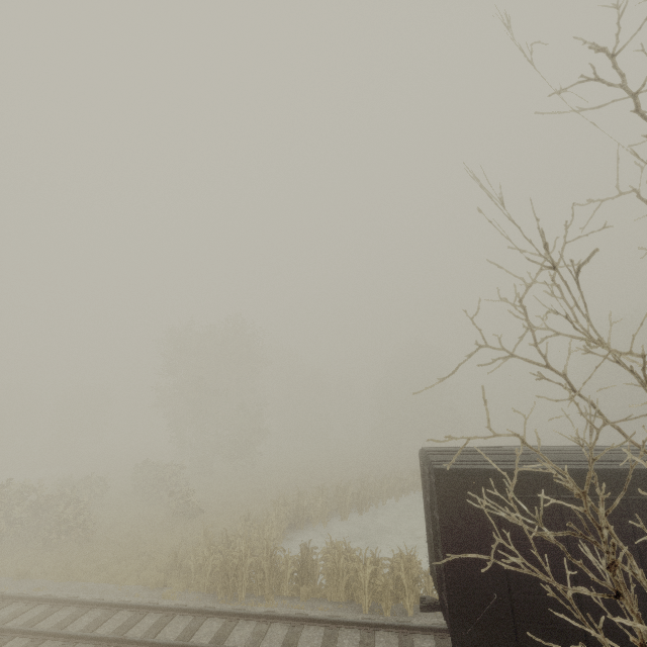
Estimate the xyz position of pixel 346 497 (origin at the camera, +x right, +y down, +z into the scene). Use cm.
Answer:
(149, 1142, 2119)

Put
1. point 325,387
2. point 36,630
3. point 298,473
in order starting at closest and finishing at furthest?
point 36,630, point 298,473, point 325,387

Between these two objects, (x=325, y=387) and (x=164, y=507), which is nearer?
(x=164, y=507)

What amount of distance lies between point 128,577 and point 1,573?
5.59 m

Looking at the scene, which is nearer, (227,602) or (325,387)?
(227,602)

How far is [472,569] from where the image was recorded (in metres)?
7.21

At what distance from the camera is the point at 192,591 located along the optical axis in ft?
39.4

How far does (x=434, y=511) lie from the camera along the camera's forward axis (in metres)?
8.42

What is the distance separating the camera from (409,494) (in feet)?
88.1

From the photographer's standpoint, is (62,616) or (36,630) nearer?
(36,630)

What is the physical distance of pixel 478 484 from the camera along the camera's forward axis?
7.59 m

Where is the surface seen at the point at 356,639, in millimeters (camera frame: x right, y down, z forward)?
(918, 8827, 9039)

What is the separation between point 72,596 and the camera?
37.5 feet

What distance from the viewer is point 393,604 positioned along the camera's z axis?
9.98 m

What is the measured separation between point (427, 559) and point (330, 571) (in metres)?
6.83

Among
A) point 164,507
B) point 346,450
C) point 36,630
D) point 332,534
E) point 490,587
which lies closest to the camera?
point 490,587
